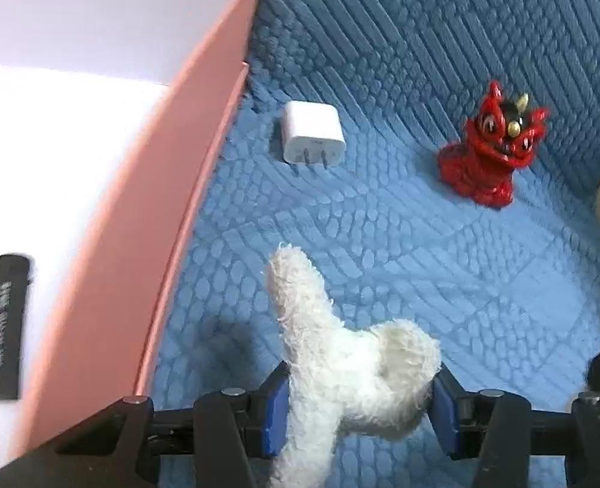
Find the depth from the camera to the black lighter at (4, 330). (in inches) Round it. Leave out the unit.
8

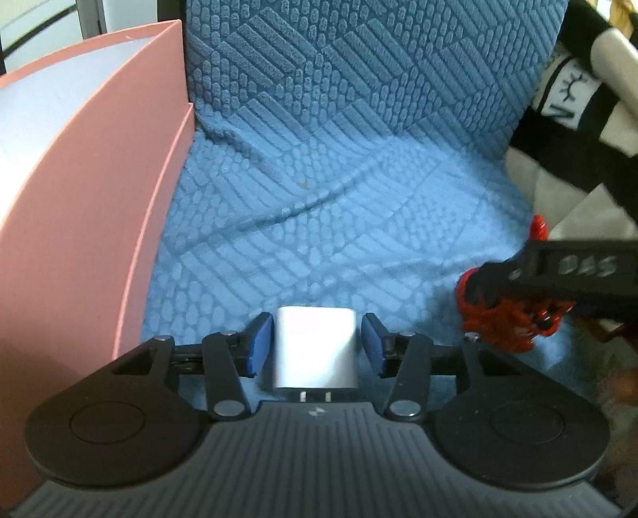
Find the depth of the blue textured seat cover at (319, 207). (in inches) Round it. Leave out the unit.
9

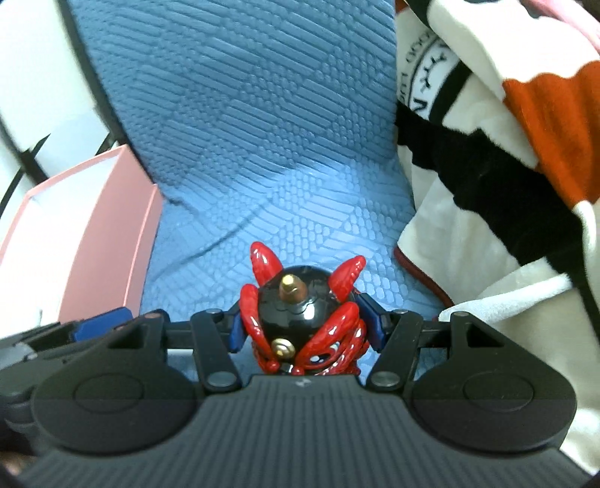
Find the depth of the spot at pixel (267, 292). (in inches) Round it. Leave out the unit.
4

